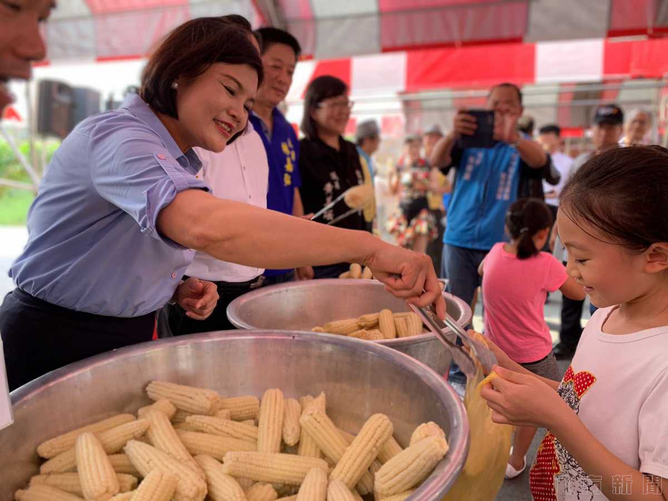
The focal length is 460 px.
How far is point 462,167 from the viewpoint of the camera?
9.21ft

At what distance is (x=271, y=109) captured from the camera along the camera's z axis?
2293 mm

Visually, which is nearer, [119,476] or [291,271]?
[119,476]

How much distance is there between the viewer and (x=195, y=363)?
1.19 meters

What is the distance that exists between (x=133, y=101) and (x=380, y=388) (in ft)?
3.04

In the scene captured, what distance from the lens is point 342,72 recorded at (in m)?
4.58

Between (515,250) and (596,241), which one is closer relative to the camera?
(596,241)

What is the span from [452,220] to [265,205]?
1346 millimetres

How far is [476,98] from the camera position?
423 inches

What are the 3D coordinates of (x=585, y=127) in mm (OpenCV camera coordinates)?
(5975, -2925, 10914)

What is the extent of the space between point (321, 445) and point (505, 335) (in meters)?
0.94

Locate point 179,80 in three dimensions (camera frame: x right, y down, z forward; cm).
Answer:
(-37, -40, 109)

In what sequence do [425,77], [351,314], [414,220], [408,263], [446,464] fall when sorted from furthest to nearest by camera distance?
[414,220], [425,77], [351,314], [408,263], [446,464]

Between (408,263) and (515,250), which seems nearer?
(408,263)

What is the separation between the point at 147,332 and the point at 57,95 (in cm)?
87

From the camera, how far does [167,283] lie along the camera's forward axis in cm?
120

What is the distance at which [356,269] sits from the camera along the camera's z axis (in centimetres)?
205

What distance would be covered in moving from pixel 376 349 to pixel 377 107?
29.1 feet

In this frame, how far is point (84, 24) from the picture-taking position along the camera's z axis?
3139 millimetres

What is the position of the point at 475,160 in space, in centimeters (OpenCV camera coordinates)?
(84, -54, 274)

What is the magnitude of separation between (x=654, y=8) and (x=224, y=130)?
13.1 feet

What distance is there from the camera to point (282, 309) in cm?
182

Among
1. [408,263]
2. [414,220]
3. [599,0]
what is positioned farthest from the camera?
[414,220]
